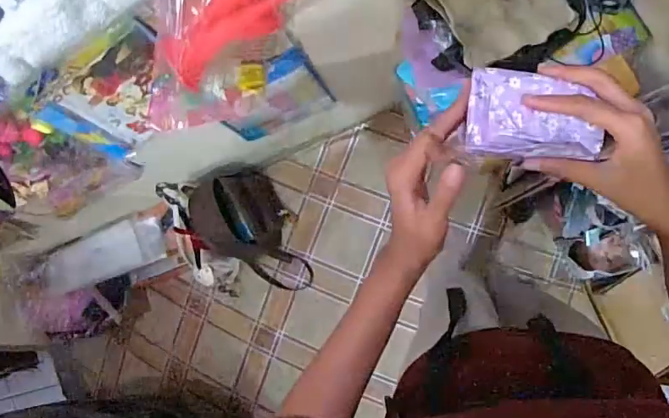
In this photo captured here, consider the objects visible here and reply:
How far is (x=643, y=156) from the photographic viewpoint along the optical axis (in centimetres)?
31.3

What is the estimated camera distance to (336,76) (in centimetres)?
127.0

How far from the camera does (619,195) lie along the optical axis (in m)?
0.334

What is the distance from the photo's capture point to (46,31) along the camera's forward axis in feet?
1.433

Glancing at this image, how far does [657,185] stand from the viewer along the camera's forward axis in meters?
0.313

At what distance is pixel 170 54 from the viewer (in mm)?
488

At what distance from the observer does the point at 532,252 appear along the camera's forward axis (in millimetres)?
1363

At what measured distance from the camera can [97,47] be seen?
0.683 m

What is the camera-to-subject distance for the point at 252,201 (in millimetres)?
1458
